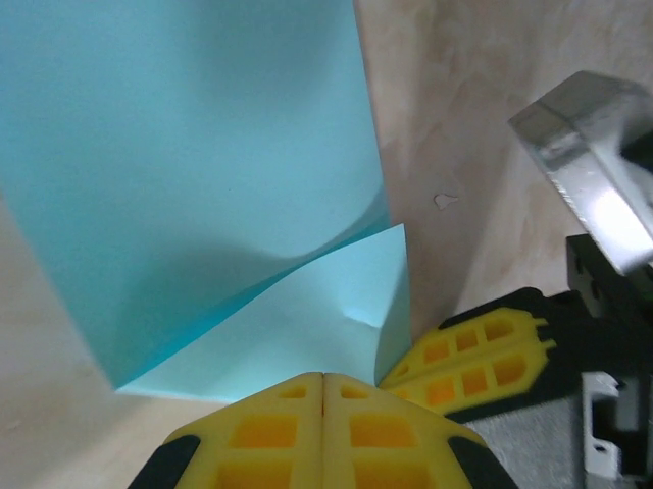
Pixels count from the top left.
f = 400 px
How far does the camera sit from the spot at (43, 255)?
about 8.2 cm

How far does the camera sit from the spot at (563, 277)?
about 25.3 cm

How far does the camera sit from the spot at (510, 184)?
about 19.7 cm

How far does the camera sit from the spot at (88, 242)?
about 8.7 cm

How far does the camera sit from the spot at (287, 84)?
about 11.3 cm

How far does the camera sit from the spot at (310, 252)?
about 12.5 cm

